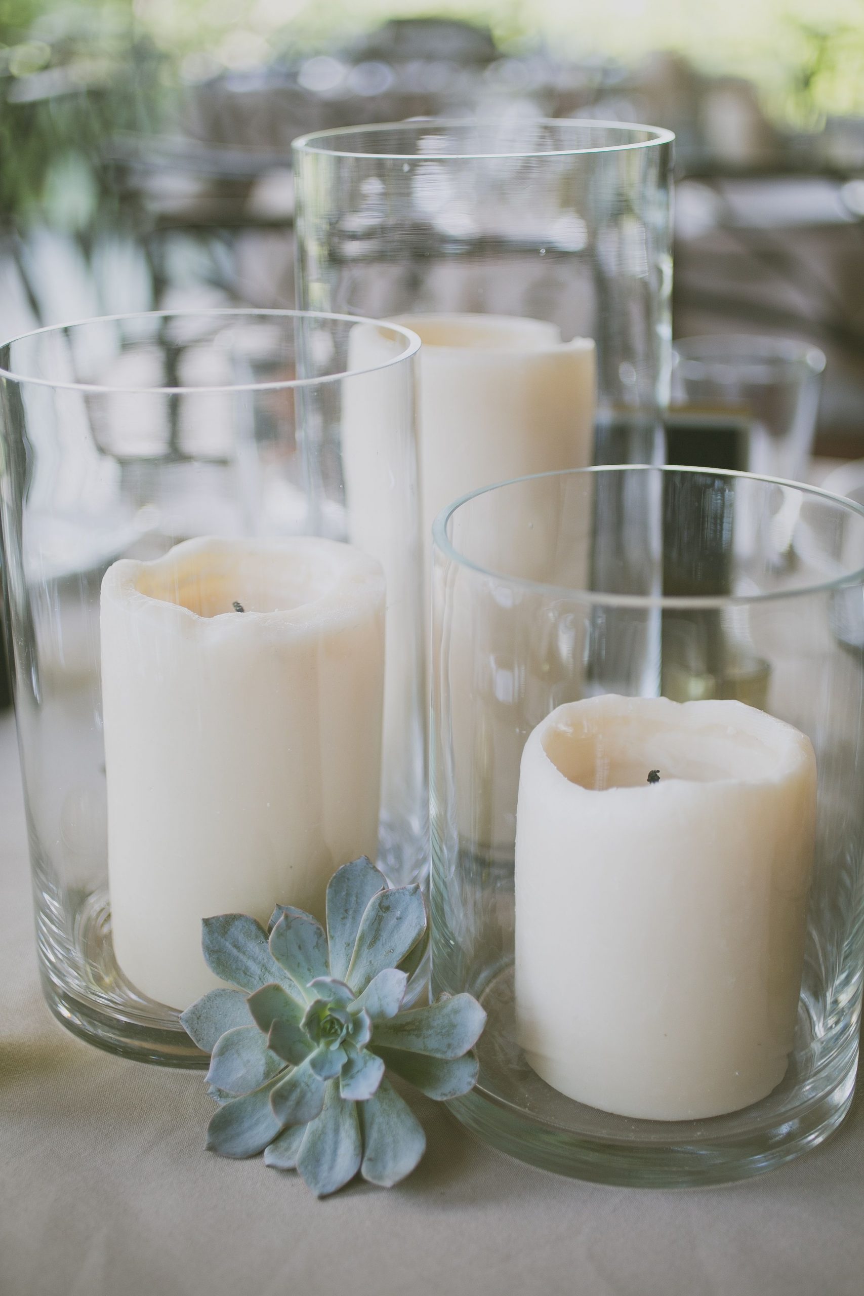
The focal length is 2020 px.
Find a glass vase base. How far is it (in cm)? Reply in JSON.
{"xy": [119, 1003], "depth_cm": 55.3}
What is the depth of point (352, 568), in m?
0.549
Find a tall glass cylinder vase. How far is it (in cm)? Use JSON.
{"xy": [504, 283], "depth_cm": 64.5}
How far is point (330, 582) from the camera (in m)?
0.552
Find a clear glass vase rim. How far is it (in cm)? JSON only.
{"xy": [478, 125], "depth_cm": 66.5}
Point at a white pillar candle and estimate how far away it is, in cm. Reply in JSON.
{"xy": [233, 740], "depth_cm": 51.9}
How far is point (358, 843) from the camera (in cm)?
55.5
